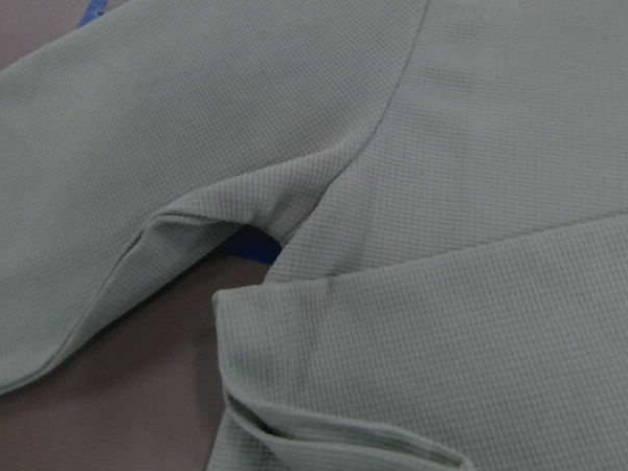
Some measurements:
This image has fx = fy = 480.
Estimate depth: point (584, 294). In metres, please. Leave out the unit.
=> 0.170
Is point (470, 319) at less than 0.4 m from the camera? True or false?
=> true
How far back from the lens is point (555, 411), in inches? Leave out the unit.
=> 6.3
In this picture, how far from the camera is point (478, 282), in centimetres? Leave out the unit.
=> 17.6
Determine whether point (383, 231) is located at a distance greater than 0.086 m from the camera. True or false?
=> true
